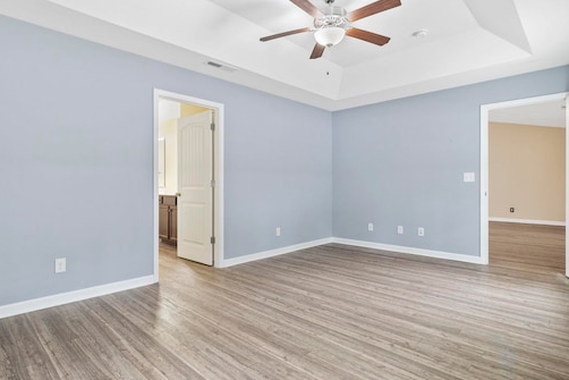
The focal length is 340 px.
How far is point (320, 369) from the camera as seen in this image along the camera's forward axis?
2.04 metres

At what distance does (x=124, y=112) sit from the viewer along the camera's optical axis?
11.4ft

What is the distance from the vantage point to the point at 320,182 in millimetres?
6050

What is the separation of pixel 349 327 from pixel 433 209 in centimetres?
312

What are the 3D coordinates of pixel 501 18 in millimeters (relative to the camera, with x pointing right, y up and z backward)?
(2090, 1651, -3274)

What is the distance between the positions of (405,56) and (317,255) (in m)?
3.09

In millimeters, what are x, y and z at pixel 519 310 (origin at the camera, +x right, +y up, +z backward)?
(2053, -1049, -3001)

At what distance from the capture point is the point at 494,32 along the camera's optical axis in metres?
3.71

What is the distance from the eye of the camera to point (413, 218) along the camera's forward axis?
5309 mm

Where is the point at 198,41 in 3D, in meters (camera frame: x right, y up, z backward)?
(-0.90, 1.55, -3.46)

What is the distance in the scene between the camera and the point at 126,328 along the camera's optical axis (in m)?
2.56

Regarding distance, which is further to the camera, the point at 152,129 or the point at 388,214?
the point at 388,214

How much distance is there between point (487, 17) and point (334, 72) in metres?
2.15

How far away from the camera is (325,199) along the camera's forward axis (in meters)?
6.17

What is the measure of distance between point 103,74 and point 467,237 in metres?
4.98

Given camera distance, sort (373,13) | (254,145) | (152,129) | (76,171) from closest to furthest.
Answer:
(373,13) < (76,171) < (152,129) < (254,145)

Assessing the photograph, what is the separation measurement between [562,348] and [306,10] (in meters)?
3.00

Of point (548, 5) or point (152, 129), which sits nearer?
point (548, 5)

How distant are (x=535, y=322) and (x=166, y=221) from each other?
17.6 ft

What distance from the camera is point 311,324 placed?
2674mm

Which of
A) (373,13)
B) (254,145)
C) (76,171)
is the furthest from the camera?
(254,145)

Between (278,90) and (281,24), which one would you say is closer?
(281,24)

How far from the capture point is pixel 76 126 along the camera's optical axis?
313cm
